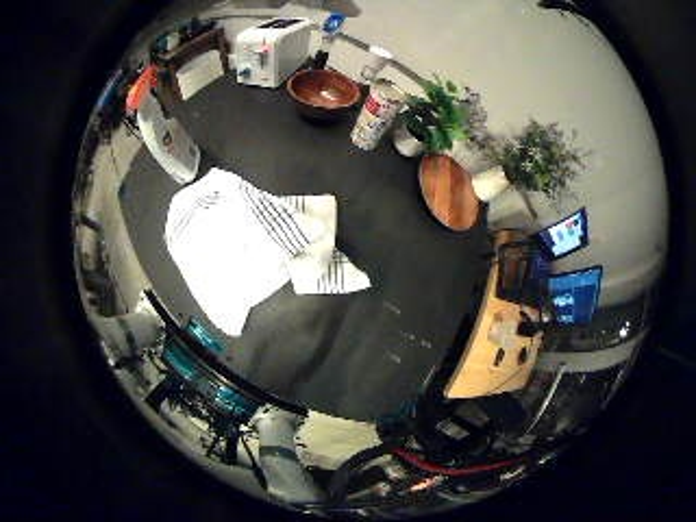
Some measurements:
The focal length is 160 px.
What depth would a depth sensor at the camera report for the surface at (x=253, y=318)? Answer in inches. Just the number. 9.3
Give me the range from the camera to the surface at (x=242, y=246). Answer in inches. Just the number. 9.7
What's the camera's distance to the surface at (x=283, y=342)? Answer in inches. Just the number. 9.6
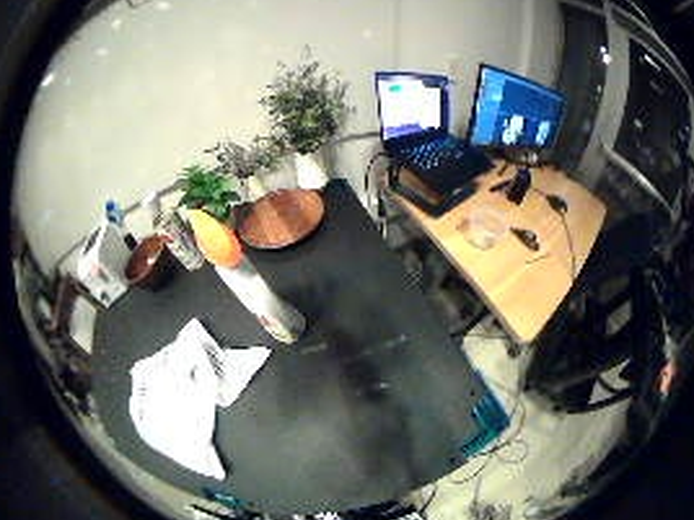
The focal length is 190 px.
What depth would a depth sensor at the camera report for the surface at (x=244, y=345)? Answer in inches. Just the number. 14.5
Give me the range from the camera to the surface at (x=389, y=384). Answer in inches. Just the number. 12.3
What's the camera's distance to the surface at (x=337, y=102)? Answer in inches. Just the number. 19.5
